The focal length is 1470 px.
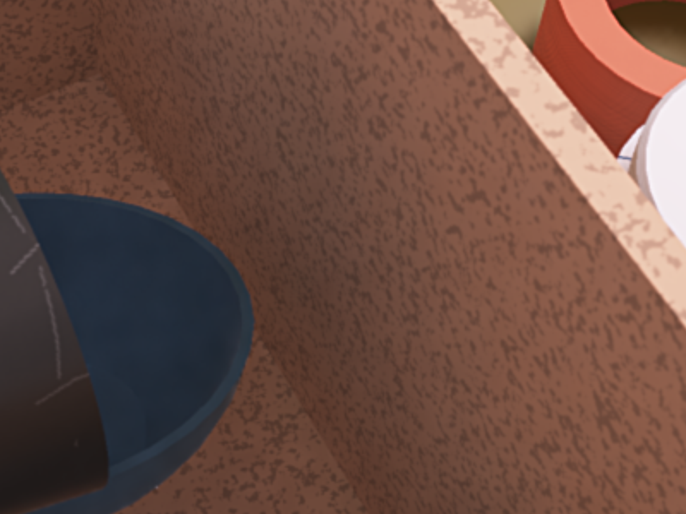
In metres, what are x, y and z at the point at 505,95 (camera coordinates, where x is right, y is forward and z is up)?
(0.028, 0.258, 0.028)

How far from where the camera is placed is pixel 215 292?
397 mm

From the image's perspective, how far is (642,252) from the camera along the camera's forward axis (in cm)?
24.1

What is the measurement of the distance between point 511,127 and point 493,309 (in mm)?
51

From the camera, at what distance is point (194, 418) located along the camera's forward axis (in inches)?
13.49

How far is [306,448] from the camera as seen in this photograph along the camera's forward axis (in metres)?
0.456

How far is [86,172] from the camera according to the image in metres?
0.507

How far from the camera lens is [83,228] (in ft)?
1.384

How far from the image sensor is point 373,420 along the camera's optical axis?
403 mm

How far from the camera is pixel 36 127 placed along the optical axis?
1.692 feet

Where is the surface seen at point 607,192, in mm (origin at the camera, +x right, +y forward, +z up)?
(44, 247, 11)

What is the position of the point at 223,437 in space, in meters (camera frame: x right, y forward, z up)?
(-0.037, 0.456, -0.056)

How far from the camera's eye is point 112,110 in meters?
0.522
